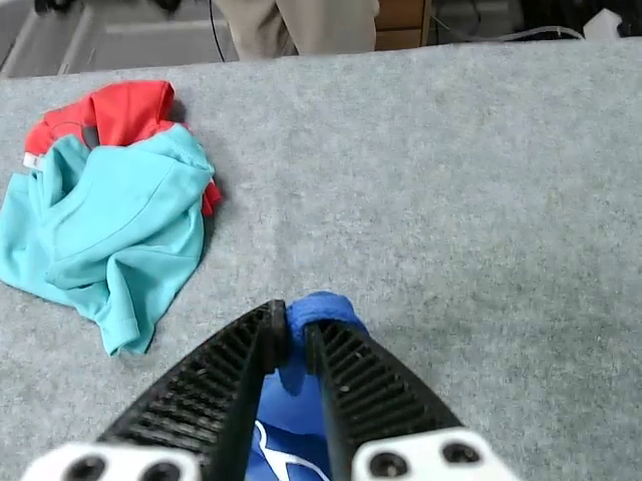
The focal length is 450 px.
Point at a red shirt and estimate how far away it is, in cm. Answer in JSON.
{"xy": [125, 105], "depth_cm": 43.6}
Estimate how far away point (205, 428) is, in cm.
8.3
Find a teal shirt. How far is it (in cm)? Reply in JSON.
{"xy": [119, 221], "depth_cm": 39.3}
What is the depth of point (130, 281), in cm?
39.4
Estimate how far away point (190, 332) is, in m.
0.395
